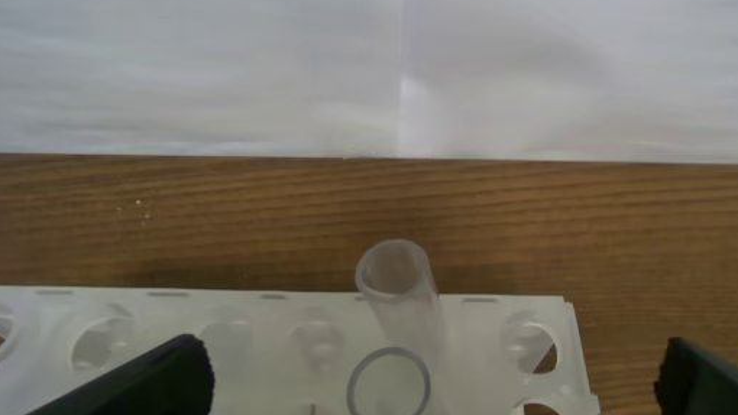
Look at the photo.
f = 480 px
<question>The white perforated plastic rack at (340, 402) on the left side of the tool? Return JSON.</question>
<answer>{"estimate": true}</answer>
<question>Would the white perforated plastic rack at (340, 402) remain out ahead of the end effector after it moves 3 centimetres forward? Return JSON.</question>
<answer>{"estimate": false}</answer>
